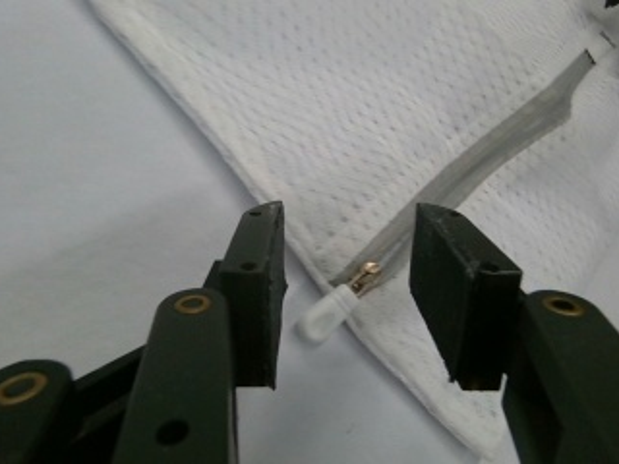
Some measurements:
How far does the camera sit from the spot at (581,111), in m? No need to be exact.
0.23
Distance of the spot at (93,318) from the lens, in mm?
109
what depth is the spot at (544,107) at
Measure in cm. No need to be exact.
21
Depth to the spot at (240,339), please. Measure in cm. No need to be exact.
8
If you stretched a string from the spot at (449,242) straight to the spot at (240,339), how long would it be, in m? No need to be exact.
0.04
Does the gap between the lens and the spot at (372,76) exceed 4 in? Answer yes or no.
Yes
